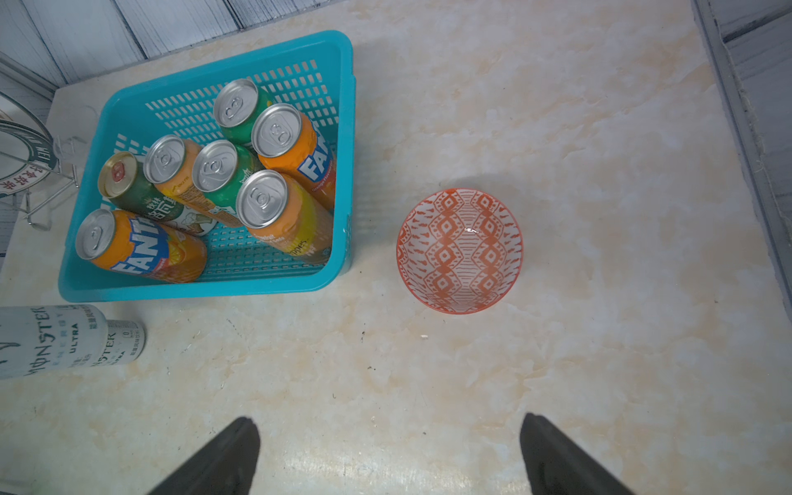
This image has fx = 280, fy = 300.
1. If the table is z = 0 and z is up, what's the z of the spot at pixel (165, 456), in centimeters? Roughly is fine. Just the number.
0
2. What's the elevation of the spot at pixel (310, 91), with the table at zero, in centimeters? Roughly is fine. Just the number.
6
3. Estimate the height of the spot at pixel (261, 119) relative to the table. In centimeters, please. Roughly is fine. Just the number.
12
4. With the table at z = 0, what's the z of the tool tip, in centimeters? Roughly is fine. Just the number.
21
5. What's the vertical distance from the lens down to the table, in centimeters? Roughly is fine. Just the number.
31
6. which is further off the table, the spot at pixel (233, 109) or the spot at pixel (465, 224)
spot at pixel (233, 109)
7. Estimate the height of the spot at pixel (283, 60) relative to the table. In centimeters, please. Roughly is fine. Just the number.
9
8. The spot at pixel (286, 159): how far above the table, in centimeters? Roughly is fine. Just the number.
11
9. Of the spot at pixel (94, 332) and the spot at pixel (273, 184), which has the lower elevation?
spot at pixel (94, 332)
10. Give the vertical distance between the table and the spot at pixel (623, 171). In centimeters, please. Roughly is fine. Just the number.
0
